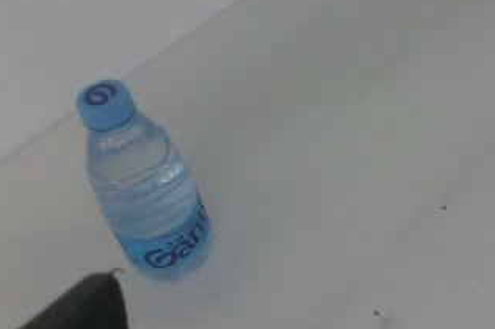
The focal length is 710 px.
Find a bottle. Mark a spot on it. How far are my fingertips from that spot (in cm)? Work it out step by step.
Where the fingertips would meet: at (346, 321), depth ≈ 11.9 cm
Bottle: at (144, 190), depth ≈ 44.1 cm
Ahead = object depth - fingertip depth = 44.1 - 11.9 = 32.2 cm
Right of the fingertips ≈ -11.4 cm
Down from the fingertips ≈ 0.3 cm
Straight-line distance = √(ahead² + right² + down²) = √(32.2² + (-11.4)² + 0.3²) = 34.2 cm
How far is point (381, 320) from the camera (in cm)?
48.2
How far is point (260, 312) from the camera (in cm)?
50.1
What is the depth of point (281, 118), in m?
0.639
